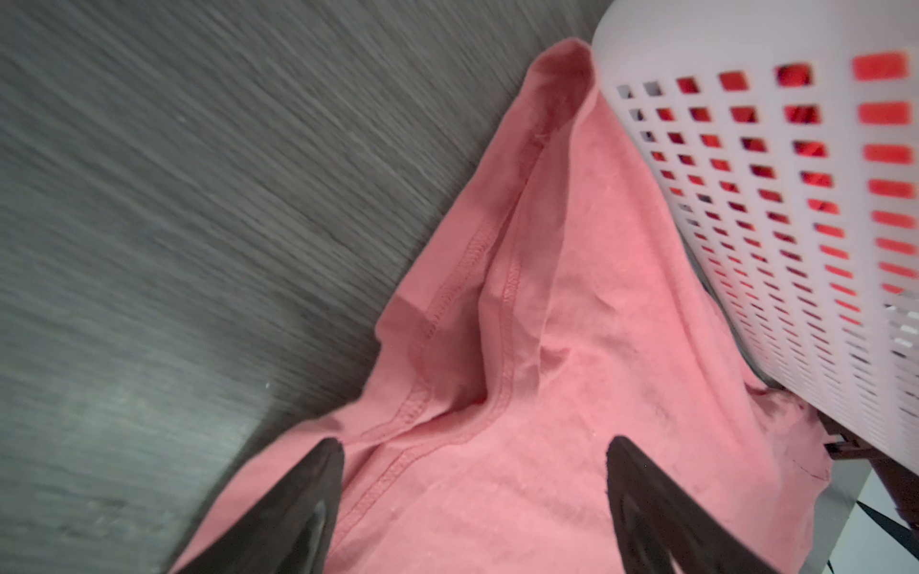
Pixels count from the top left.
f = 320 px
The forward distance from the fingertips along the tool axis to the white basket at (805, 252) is 1.8 in.
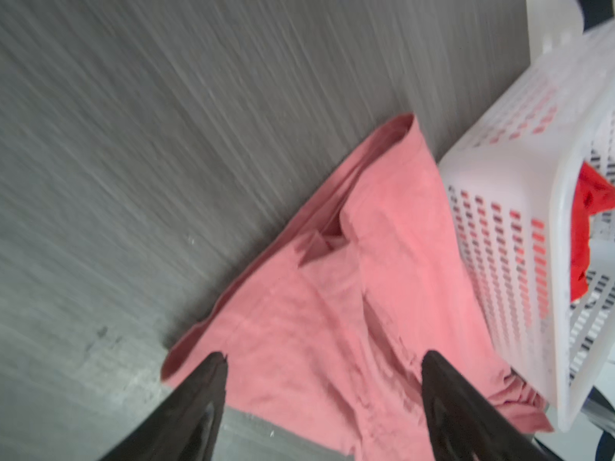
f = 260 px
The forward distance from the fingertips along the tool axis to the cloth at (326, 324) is 2.9 in.
